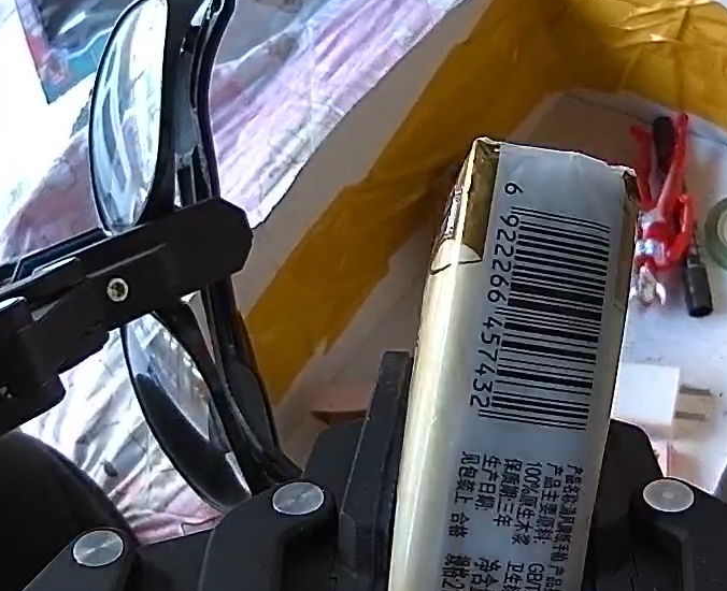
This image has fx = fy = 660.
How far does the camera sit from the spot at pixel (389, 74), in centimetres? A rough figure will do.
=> 32 centimetres
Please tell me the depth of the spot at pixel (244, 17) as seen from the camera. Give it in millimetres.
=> 611 millimetres
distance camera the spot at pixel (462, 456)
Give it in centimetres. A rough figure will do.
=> 7 centimetres
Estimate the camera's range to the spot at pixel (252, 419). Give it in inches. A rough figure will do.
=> 7 inches
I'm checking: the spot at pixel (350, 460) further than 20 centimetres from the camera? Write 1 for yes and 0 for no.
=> 0
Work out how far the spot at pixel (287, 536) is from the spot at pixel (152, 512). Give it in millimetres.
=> 343 millimetres
